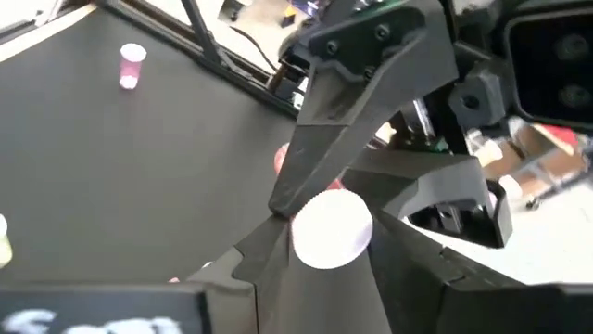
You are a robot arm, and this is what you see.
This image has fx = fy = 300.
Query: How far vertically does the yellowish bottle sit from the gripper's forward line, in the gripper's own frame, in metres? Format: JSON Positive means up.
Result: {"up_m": -0.097}
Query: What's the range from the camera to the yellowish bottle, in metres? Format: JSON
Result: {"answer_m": 0.258}
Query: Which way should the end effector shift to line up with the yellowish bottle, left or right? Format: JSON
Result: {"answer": "left"}
